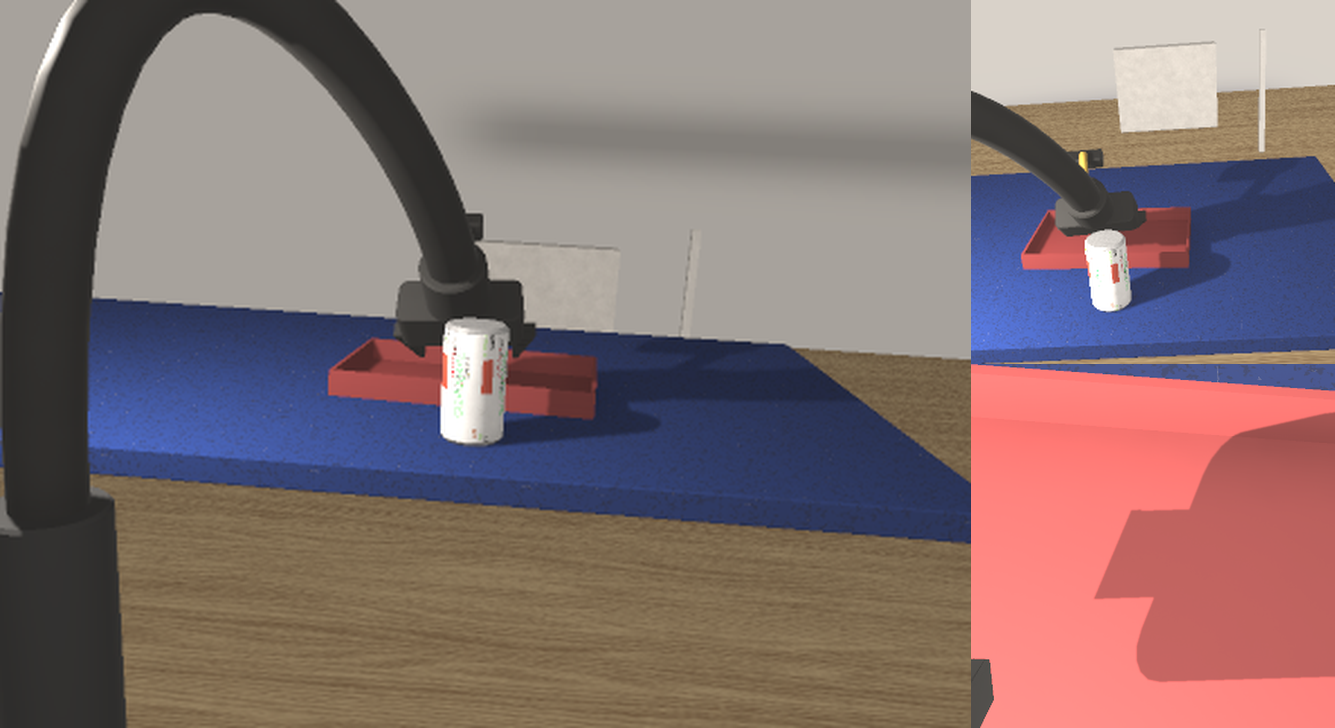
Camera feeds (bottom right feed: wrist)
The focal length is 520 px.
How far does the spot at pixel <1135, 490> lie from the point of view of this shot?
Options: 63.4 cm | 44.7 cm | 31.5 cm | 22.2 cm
22.2 cm
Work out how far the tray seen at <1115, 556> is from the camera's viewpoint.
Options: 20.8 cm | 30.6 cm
20.8 cm
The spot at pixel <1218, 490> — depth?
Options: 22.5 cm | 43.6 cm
22.5 cm
